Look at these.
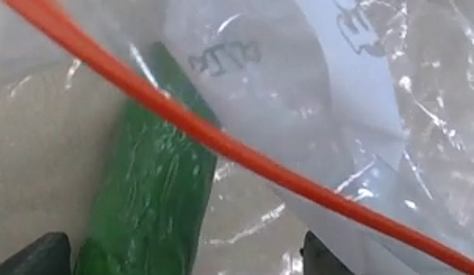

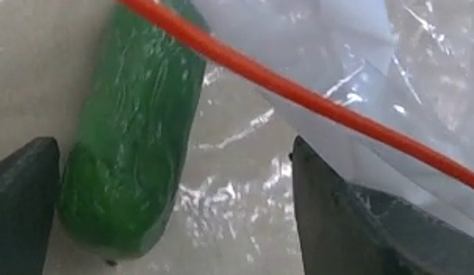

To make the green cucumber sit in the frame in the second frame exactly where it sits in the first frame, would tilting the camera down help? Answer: no
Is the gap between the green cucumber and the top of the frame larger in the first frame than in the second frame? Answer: yes
